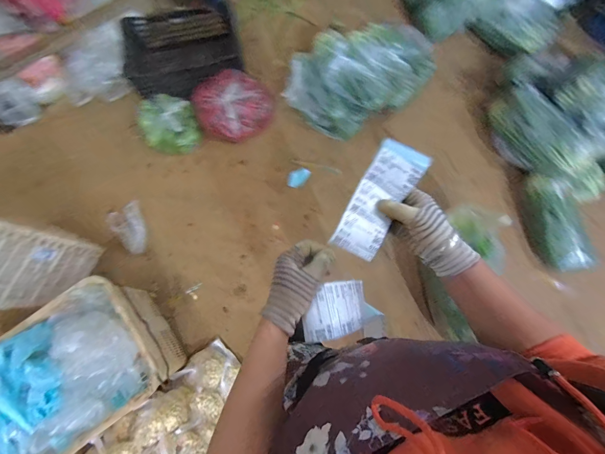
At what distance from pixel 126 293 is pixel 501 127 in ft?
5.75

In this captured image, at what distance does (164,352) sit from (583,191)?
191.7 centimetres

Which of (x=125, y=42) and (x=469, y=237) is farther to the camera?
(x=125, y=42)

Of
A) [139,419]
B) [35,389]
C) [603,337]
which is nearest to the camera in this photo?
[35,389]

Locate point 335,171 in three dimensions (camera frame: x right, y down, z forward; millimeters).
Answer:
(176, -294, 1503)

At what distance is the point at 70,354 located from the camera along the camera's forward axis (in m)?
0.85

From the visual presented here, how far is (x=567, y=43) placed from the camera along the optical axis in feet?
4.76

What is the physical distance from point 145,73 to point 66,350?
132.2 centimetres

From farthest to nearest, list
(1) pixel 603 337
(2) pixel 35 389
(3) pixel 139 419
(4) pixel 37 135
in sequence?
(4) pixel 37 135 → (1) pixel 603 337 → (3) pixel 139 419 → (2) pixel 35 389

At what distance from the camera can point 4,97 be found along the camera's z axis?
4.722 feet

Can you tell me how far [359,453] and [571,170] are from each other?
157.1cm

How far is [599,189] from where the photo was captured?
129.1 cm

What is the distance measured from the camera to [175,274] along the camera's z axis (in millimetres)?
1358

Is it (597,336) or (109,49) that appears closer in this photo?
(597,336)

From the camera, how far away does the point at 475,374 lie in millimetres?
242

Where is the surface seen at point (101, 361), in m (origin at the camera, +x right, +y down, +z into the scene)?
(-0.630, 0.422, 0.894)

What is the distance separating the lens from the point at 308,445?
0.768 ft

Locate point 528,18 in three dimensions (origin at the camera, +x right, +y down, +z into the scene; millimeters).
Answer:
(1143, -1057, 1447)

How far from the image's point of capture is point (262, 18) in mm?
1504

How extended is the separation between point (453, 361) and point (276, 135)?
56.83 inches

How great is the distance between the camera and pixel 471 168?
1418 millimetres

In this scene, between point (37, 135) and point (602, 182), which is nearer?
point (602, 182)

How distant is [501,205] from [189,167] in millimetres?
1553
